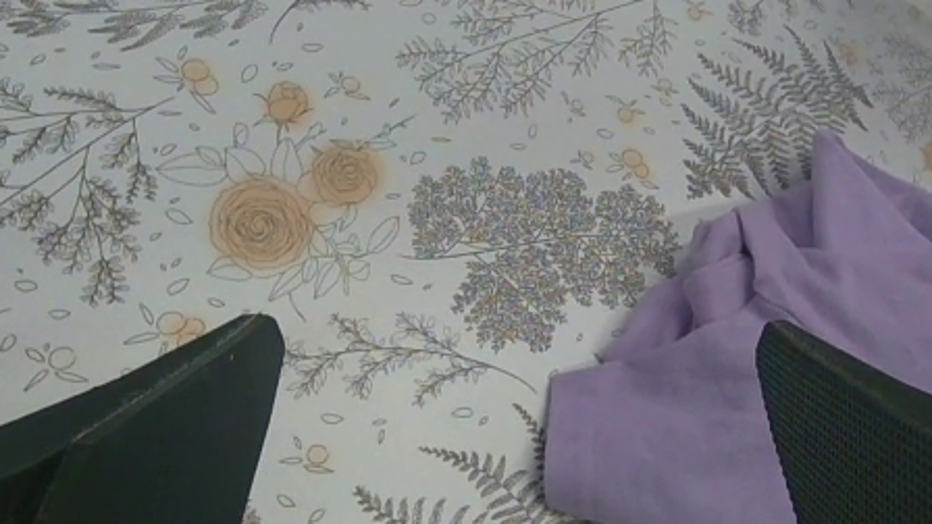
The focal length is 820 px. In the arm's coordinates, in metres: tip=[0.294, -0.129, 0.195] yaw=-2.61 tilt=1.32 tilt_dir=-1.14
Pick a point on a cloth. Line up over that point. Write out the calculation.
Cloth: at (885, 269)
Where the gripper would land: (335, 466)
Error right in the image ≈ 0.210 m
Error up in the image ≈ 0.084 m
Image right, in the arm's axes = (cos(yaw), sin(yaw)) = (cos(-2.61), sin(-2.61)) = (-0.862, -0.507)
Image up, in the arm's axes = (-sin(yaw), cos(yaw)) = (0.507, -0.862)
Move = error right · image right + error up · image up = 0.210 · (-0.862, -0.507) + 0.084 · (0.507, -0.862) = (-0.138, -0.179) m
Target = tip + move = (0.294, -0.129) + (-0.138, -0.179) = (0.156, -0.308) m
Distance to move = √((-0.138)² + (-0.179)²) = 0.226 m
Lined up already (within 0.02 m)? 0.226 ≥ 0.02, so no
